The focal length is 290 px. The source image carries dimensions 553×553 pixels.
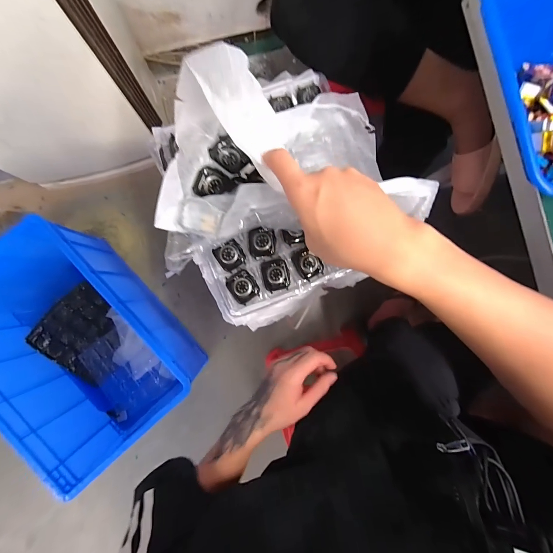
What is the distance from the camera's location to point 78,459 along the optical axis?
0.76m

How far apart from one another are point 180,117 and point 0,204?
109.5 centimetres

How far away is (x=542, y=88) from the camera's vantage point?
0.30 m

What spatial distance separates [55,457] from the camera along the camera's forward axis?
0.71 m

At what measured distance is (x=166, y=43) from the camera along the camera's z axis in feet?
2.88

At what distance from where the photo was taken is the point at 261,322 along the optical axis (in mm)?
517

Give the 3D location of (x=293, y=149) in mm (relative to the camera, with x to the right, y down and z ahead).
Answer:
(24, -172, 388)

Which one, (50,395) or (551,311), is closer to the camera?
(551,311)

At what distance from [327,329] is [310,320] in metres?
0.07

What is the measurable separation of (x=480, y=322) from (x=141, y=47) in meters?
1.12

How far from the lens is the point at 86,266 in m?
0.72

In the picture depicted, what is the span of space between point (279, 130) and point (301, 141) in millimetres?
51

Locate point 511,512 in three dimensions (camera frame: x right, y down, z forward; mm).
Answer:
(309, 309, 375)

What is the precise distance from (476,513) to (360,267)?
0.35 meters

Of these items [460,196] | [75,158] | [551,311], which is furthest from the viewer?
[75,158]

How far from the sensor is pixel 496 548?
14.00 inches

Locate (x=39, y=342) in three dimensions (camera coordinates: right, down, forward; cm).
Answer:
(-72.6, 20.2, 87.5)

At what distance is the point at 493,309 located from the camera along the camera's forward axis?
19.5 cm

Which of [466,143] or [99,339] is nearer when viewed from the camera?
[466,143]

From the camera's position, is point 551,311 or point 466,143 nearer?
point 551,311

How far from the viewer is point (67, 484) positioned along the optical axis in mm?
691

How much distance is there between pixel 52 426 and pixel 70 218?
69.7 cm

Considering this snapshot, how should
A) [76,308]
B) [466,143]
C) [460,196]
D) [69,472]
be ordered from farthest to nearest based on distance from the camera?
1. [76,308]
2. [69,472]
3. [460,196]
4. [466,143]
